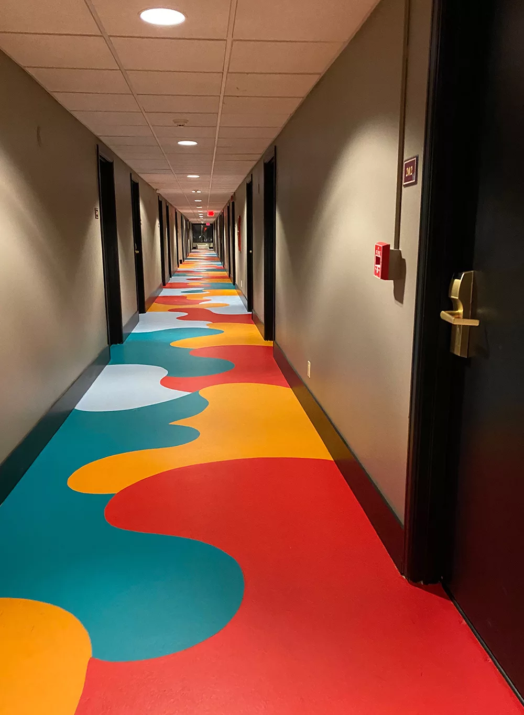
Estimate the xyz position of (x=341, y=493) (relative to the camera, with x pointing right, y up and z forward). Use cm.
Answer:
(47, -81, 311)

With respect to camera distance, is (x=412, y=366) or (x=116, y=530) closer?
(x=412, y=366)

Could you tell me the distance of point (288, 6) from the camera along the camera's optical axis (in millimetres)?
2604

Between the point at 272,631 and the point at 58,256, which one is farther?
the point at 58,256

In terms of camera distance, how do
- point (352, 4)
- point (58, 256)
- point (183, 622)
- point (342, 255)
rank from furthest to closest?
point (58, 256) > point (342, 255) > point (352, 4) > point (183, 622)

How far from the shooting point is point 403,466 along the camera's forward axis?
2375mm

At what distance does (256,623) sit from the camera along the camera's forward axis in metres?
2.06

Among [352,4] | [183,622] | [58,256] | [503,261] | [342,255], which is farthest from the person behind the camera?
[58,256]

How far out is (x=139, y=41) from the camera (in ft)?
10.0

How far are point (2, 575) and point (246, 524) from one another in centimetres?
117

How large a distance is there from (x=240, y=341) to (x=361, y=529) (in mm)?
4931

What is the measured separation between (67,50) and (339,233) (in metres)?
2.02

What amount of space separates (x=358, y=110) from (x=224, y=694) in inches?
112

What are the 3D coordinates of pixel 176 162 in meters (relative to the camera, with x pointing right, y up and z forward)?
(-1.28, 2.92, 7.77)

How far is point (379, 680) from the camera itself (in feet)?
5.85

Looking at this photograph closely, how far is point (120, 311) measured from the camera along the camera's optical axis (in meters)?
7.29

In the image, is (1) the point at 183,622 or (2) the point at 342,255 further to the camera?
(2) the point at 342,255

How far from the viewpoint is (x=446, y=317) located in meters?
1.97

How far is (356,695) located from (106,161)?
21.5ft

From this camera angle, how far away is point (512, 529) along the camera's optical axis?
67.8 inches

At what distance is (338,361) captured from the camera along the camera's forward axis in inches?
136

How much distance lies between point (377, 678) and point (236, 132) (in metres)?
5.30

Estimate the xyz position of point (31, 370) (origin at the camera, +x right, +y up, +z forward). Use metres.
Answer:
(-1.60, -0.09, 3.61)
